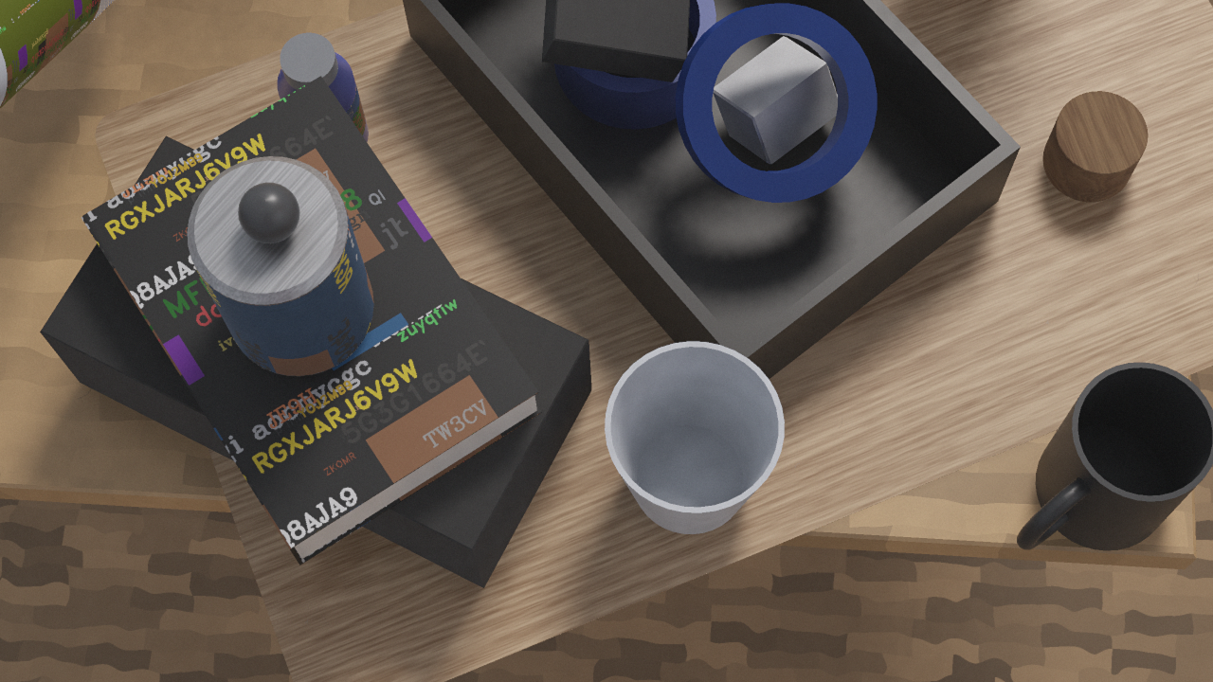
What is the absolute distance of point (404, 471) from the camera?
1032 millimetres

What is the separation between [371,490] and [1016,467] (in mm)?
364

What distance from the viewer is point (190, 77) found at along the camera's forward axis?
1240 mm

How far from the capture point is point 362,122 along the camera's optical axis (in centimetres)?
120.1

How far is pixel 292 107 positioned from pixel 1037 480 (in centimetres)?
45.1

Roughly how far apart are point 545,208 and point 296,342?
0.25 meters

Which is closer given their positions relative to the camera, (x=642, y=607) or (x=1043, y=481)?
(x=1043, y=481)

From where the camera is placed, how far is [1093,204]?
3.953 ft

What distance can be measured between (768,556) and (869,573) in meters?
0.09

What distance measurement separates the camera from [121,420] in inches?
46.03

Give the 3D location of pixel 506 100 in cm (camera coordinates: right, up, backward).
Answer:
(-5.5, 13.2, -115.2)

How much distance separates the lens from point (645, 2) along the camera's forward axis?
3.783 ft

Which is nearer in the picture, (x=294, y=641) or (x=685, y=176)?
(x=294, y=641)

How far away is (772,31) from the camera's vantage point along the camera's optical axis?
1.13 metres

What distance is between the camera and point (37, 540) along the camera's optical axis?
1780 mm

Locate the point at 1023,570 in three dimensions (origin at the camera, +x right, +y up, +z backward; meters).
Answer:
(0.352, -0.194, -1.760)

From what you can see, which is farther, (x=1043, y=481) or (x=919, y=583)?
(x=919, y=583)
